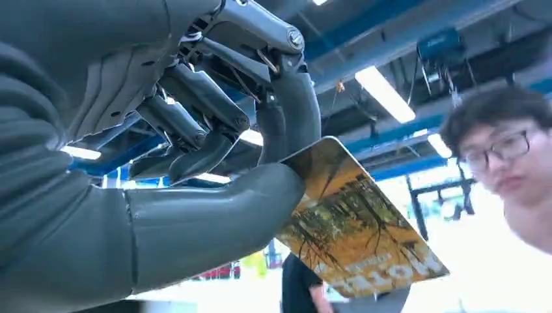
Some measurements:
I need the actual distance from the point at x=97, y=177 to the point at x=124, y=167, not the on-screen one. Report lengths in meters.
0.43
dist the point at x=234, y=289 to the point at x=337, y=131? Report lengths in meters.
3.13
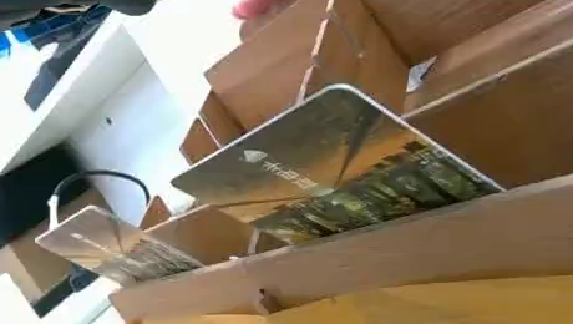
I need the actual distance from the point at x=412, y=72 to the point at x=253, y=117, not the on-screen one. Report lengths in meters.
0.09
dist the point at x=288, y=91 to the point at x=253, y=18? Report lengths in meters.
0.05
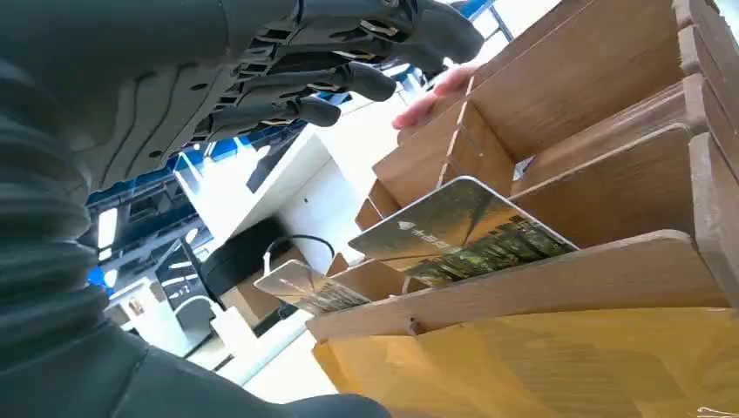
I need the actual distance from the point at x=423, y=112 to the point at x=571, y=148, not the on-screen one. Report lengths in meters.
0.12
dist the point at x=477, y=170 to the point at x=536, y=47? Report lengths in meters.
0.07
